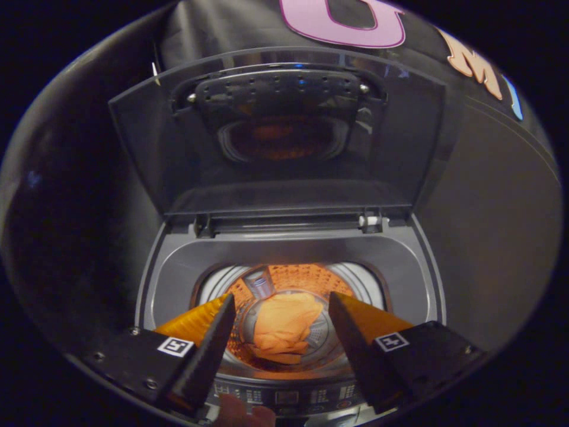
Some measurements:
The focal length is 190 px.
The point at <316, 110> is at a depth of 5.3 inches.
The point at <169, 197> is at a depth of 8.1 inches.
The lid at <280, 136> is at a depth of 6.3 inches.
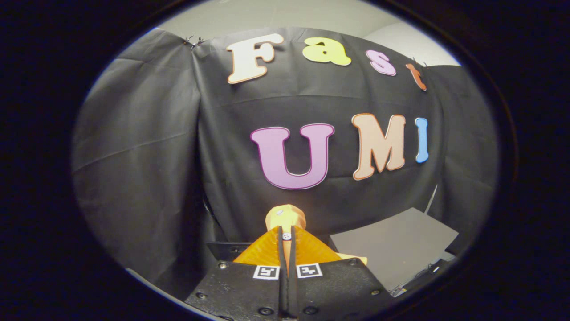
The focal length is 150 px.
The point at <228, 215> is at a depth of 22.0 inches.
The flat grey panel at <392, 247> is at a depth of 10.6 inches.
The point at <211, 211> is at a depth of 20.9 inches.
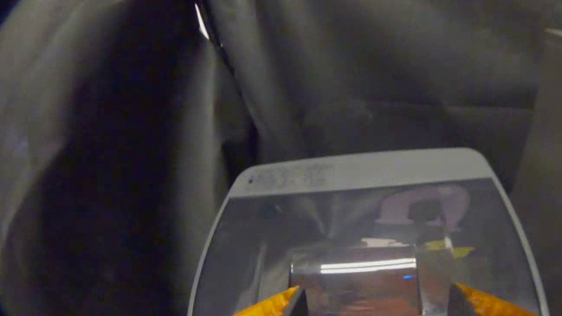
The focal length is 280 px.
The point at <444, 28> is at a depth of 9.8 inches.
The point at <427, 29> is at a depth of 10.1 inches.
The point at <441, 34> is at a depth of 10.0 inches.
